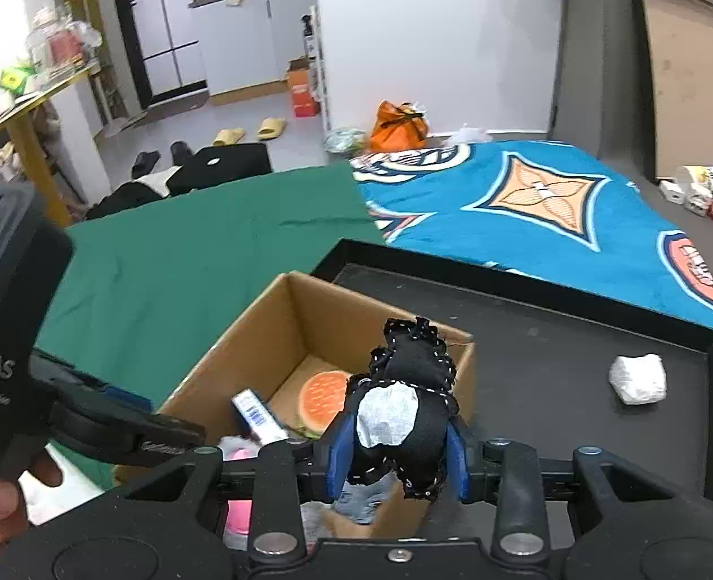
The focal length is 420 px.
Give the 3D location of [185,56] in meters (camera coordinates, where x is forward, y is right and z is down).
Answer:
(2.653, -1.337, -1.783)

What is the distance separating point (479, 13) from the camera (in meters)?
1.26

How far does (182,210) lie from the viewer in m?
0.64

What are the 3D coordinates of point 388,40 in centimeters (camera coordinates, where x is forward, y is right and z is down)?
(133.4, 9.2, -91.1)

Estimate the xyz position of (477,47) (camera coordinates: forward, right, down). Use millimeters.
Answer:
(1349, 426, -927)

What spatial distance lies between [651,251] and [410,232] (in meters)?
0.31

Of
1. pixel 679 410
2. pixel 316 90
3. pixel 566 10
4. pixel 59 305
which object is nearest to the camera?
pixel 679 410

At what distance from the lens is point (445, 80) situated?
1.44m

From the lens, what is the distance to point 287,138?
1.91 meters

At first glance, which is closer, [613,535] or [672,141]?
[613,535]

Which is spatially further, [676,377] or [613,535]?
[676,377]

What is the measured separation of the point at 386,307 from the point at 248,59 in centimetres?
267.2

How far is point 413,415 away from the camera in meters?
0.13

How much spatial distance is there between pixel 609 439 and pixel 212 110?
2.83 meters

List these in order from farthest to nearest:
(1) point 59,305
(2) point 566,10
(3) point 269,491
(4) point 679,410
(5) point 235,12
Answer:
1. (5) point 235,12
2. (2) point 566,10
3. (1) point 59,305
4. (4) point 679,410
5. (3) point 269,491

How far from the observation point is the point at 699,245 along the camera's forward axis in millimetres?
479

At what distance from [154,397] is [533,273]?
42.5cm

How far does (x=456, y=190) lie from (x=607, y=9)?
0.48 metres

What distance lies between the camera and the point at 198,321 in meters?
0.45

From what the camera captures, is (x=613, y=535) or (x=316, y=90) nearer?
(x=613, y=535)

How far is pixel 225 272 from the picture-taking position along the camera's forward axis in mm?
510

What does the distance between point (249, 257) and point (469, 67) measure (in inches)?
51.84

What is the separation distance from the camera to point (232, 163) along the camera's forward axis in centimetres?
126.3
